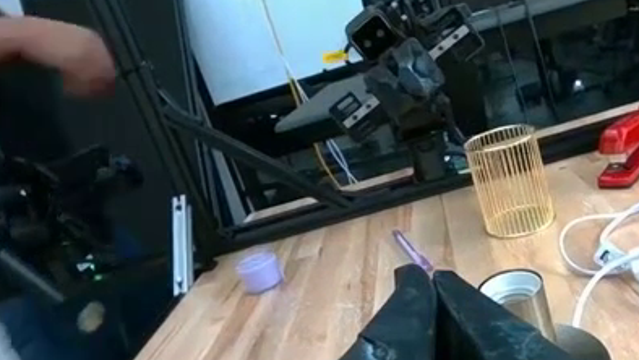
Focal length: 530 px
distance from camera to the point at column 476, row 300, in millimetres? That's 84 millimetres.
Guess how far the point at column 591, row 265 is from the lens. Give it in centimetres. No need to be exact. The point at column 591, row 265 sits about 43 centimetres away.
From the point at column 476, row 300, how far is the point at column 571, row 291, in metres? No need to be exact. The distance is about 0.38 metres.
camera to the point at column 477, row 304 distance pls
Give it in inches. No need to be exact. 3 inches.
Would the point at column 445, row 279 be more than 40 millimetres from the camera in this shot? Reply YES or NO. YES
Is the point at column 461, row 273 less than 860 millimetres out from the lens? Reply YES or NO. YES
